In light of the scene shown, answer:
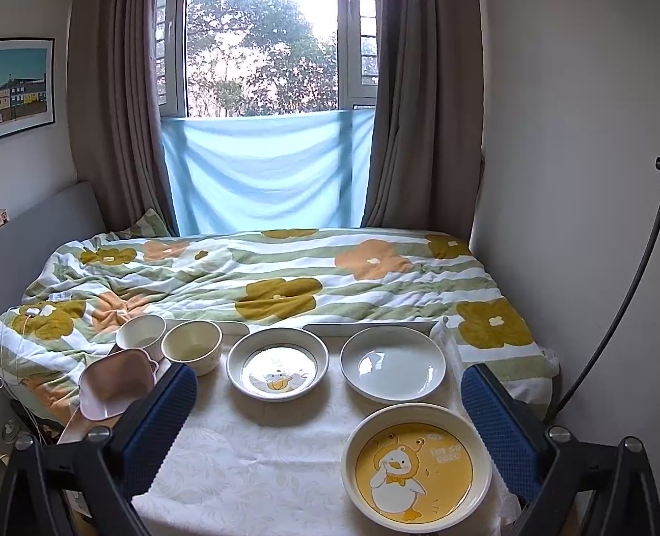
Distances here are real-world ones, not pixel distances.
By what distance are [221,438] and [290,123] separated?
1.51 m

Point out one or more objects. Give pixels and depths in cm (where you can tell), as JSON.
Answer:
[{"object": "large yellow duck plate", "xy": [416, 467], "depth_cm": 33.6}, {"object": "thin black stand", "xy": [633, 287]}]

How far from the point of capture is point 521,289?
1.06 meters

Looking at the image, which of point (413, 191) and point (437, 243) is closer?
point (437, 243)

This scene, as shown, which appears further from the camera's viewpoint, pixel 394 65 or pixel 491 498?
pixel 394 65

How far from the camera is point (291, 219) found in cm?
172.9

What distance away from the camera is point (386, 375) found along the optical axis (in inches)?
19.69

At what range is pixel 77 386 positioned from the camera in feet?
2.07

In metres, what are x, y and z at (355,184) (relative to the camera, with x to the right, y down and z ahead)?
(0.140, -0.459, 1.670)

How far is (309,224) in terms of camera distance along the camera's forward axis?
5.717 feet

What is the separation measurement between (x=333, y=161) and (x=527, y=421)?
1657 mm

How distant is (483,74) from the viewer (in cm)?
116.4

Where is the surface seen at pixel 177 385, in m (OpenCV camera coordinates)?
(-0.054, 0.042, 0.097)

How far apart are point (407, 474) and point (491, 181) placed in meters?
1.34

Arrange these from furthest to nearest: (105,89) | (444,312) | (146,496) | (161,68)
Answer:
1. (161,68)
2. (105,89)
3. (444,312)
4. (146,496)

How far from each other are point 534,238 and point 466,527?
1.02m

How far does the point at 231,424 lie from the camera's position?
1.344ft

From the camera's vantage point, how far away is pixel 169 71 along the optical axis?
1.31m
